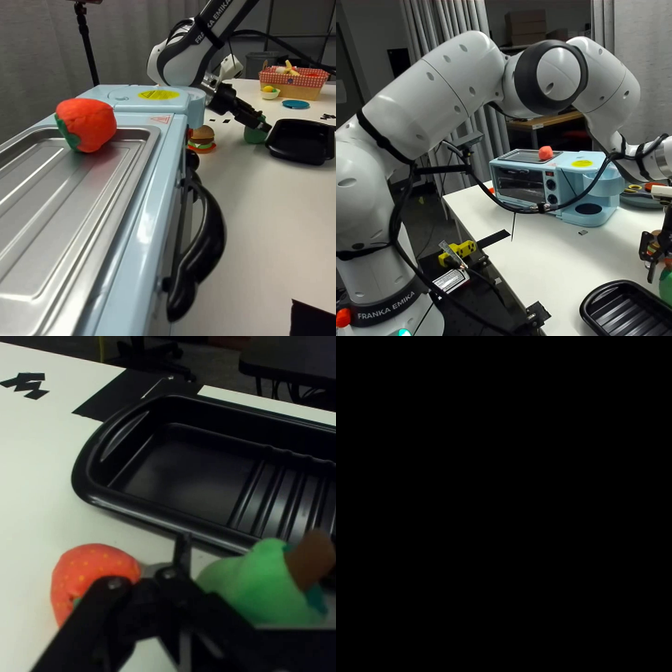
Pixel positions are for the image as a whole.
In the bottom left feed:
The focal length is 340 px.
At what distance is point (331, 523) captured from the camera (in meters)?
0.23

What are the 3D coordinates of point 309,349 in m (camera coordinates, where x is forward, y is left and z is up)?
(0.392, -0.167, 0.182)

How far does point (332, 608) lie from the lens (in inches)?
7.61

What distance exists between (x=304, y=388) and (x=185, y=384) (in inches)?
5.19

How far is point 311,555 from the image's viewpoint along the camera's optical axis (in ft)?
0.41

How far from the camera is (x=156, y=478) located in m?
0.28

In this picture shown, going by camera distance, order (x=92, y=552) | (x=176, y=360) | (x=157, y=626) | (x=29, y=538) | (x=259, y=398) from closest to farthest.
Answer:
(x=157, y=626) → (x=92, y=552) → (x=29, y=538) → (x=259, y=398) → (x=176, y=360)

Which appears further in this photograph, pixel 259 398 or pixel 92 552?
pixel 259 398

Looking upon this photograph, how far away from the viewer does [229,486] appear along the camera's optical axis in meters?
0.27

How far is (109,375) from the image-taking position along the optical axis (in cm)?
39.8

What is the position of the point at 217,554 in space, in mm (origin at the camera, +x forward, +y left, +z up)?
(222, -33, -33)

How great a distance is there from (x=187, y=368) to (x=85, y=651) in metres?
1.79

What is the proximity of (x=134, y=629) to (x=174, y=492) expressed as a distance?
0.16m

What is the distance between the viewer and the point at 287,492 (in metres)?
0.26

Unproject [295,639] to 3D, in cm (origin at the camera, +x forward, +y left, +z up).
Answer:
(8.9, -3.4, -3.6)

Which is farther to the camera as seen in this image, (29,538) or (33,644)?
(29,538)

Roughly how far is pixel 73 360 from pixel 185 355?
163.9 centimetres

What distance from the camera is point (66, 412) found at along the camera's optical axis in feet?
1.14

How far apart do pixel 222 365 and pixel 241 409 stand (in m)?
1.67

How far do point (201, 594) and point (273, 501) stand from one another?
168 millimetres

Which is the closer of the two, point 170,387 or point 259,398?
point 259,398

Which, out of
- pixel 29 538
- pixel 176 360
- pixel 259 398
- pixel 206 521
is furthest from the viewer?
pixel 176 360

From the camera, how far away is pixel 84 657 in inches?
3.36
